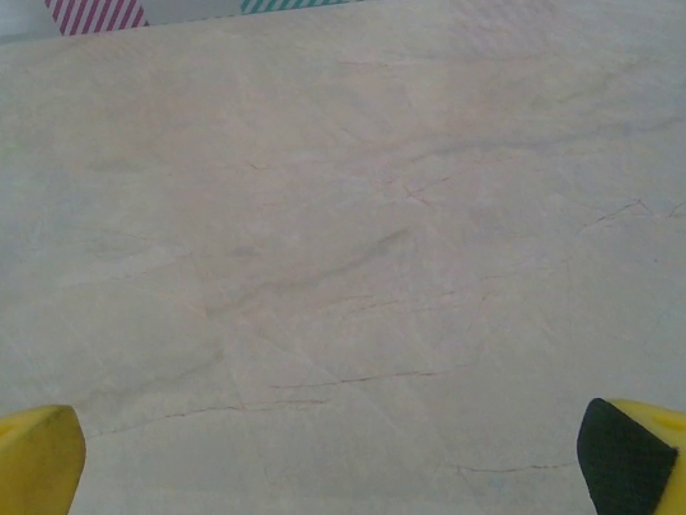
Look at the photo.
[request] Are the camera and pixel <482, 322> separated by more than 14 centimeters? (yes/no)
[reply] Yes
[request] Are the camera and pixel <208, 192> separated by more than 43 centimeters? (yes/no)
[reply] No
[request] Are the camera and pixel <637, 136> separated by more than 10 centimeters? (yes/no)
[reply] Yes
[request] Are the camera and pixel <367, 424> separated by more than 40 centimeters? (yes/no)
[reply] No
[request] Are the camera and pixel <226, 70> separated by more than 60 centimeters? (yes/no)
[reply] No
